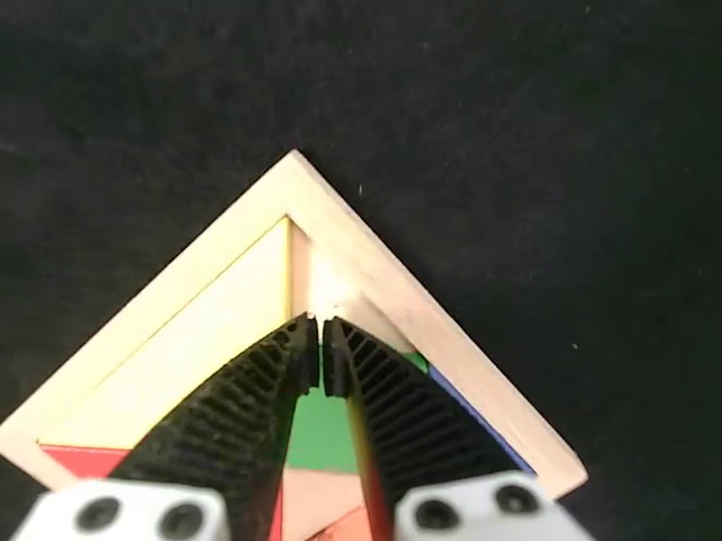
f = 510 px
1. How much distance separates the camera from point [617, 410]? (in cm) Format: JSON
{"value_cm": 14.5}
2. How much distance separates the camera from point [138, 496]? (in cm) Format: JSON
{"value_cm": 7.5}
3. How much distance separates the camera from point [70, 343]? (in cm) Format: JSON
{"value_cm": 13.7}
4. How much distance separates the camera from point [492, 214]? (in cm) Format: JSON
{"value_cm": 12.3}
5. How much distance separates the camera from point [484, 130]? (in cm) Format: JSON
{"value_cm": 11.5}
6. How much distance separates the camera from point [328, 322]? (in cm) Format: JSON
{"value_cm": 12.7}
